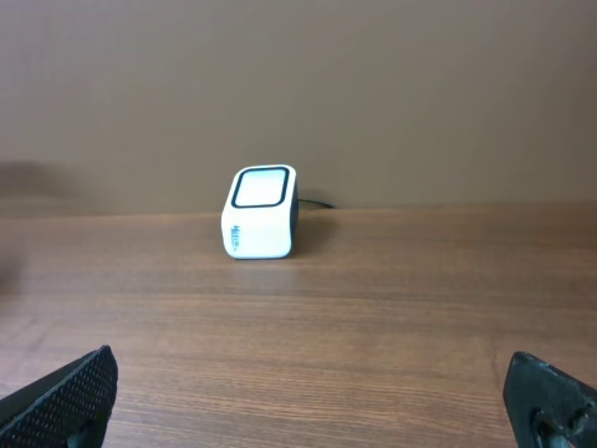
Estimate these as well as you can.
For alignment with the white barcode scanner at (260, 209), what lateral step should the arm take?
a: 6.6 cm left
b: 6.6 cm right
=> a
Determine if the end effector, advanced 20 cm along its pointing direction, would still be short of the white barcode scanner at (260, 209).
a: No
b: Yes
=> b
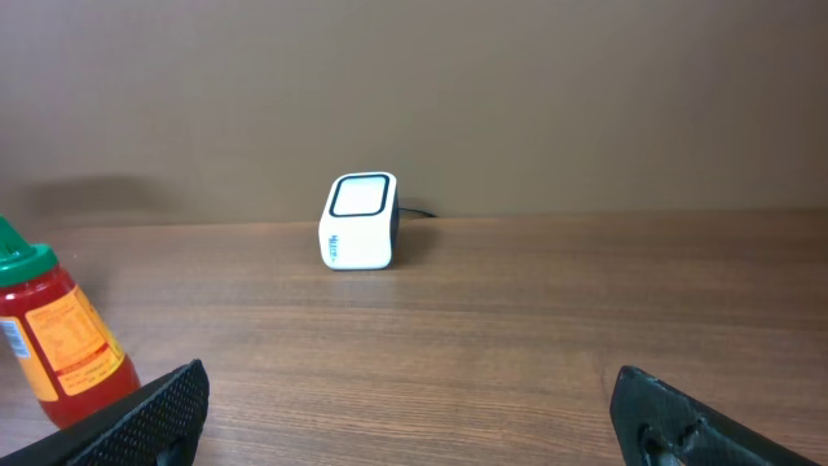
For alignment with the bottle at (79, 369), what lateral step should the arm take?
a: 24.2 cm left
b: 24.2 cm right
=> a
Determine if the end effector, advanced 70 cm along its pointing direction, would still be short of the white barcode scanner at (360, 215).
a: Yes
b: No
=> b
